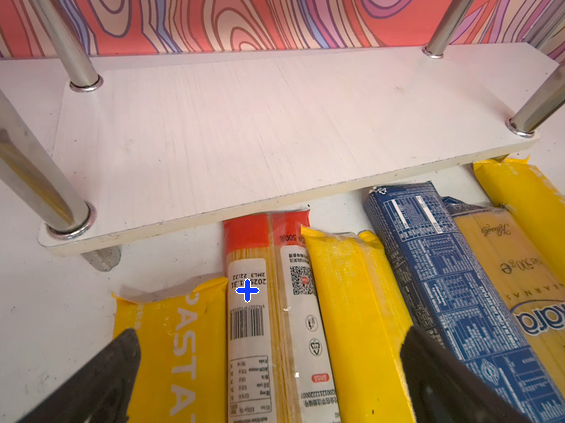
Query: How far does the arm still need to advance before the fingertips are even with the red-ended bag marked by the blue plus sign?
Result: about 9.7 cm
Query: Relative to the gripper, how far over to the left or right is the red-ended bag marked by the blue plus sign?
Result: left by 1.5 cm
